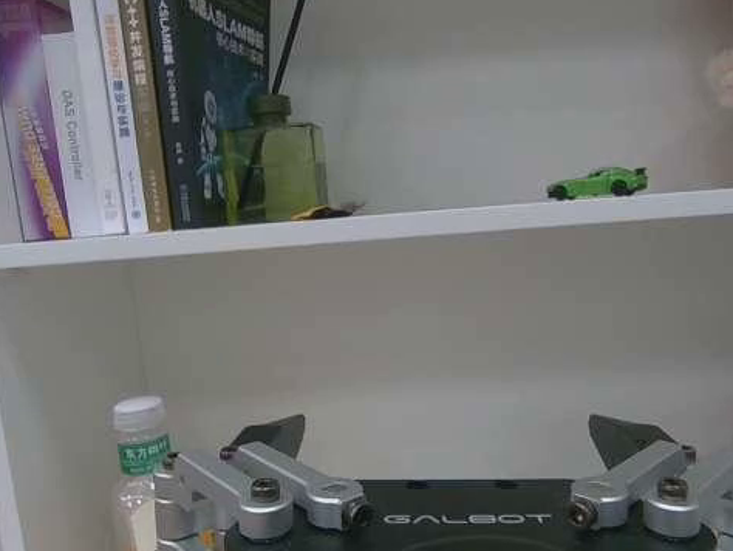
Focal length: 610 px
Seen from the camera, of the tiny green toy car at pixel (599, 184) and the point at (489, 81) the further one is the point at (489, 81).
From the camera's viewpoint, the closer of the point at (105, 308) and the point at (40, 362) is the point at (40, 362).
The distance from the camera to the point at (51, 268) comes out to 591 mm.
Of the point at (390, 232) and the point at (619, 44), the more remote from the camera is the point at (619, 44).
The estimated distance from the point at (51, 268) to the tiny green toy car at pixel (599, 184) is 497 mm.
